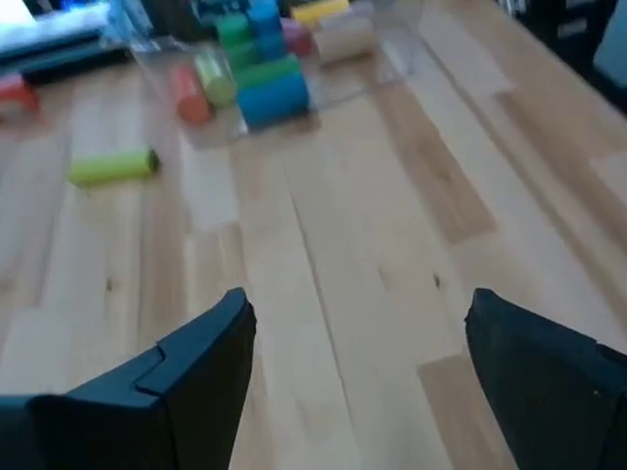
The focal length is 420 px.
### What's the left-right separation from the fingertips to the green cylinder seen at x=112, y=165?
Left 19.5 centimeters.

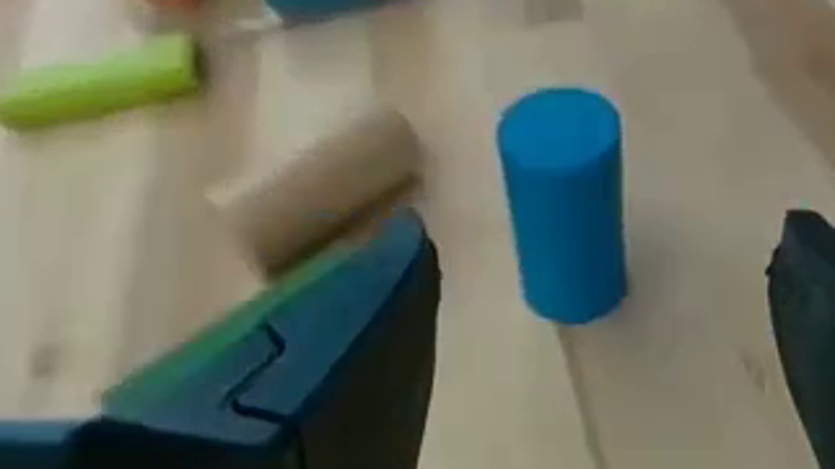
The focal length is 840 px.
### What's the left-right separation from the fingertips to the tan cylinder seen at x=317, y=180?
Left 7.2 centimeters.

